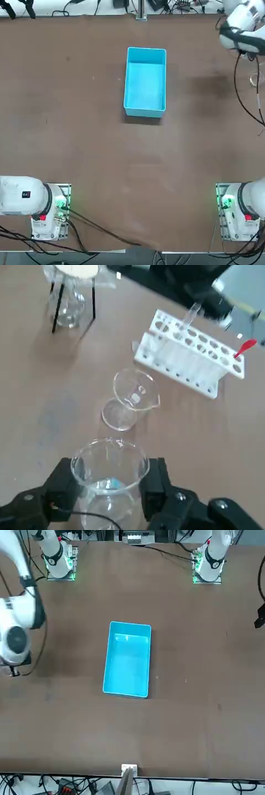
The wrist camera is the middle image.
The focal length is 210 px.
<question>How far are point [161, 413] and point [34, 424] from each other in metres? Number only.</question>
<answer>0.246</answer>
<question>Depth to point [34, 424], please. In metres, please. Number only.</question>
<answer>0.348</answer>
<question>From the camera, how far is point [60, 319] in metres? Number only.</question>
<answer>0.458</answer>
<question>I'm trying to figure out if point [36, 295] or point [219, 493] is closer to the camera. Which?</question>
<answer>point [219, 493]</answer>
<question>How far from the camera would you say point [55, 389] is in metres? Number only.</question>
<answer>0.393</answer>
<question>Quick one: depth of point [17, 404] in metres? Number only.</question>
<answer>0.354</answer>
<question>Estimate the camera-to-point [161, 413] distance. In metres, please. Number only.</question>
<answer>0.450</answer>
